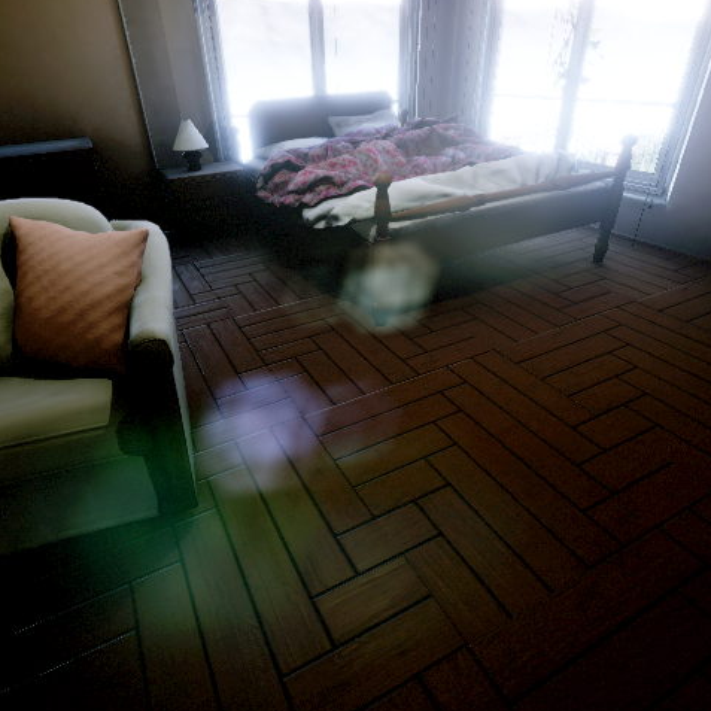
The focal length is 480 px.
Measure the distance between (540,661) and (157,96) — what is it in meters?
4.12

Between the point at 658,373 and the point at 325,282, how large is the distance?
1836 millimetres

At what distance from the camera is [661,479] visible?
5.33 ft

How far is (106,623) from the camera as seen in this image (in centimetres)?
122

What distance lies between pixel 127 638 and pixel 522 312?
2.28 metres

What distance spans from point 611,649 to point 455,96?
482 cm

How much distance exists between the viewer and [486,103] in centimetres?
444

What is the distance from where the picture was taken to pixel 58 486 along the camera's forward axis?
1.26m

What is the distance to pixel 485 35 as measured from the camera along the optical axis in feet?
13.8

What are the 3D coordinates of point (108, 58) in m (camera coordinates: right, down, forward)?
(-1.78, -2.13, 3.31)

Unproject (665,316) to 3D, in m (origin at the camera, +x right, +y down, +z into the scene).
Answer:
(1.61, -0.20, 2.57)

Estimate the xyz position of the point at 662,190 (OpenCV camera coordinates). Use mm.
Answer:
(2052, -1112, 3300)

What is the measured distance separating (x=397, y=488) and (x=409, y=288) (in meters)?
1.60

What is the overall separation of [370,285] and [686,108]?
223cm

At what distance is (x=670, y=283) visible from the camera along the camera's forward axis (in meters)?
2.90

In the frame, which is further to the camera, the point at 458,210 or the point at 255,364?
the point at 458,210

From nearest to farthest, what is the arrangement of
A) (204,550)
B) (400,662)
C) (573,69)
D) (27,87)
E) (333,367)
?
(400,662) < (204,550) < (333,367) < (27,87) < (573,69)

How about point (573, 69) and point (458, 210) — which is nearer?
point (458, 210)

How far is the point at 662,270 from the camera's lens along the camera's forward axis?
3074mm

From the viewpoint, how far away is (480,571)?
1345mm

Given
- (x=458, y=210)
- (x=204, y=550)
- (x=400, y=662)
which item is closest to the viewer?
(x=400, y=662)

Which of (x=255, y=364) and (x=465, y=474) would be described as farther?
(x=255, y=364)

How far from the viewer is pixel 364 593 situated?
4.23 ft
